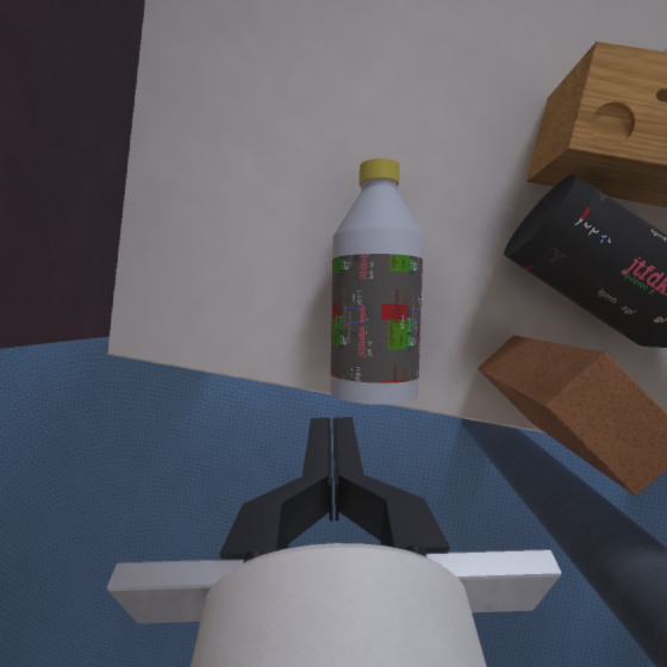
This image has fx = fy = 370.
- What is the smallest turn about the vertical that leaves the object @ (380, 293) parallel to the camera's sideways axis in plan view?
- 89 deg.
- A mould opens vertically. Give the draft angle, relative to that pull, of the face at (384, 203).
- 57 deg.
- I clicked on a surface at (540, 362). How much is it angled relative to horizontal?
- 90 deg.
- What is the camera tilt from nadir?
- 7 deg.
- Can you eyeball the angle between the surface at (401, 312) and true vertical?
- 59 deg.
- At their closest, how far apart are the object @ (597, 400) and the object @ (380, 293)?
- 2.1 inches.
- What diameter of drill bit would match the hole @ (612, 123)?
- 1.0 inches.
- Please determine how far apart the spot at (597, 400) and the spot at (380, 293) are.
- 5.3 inches.
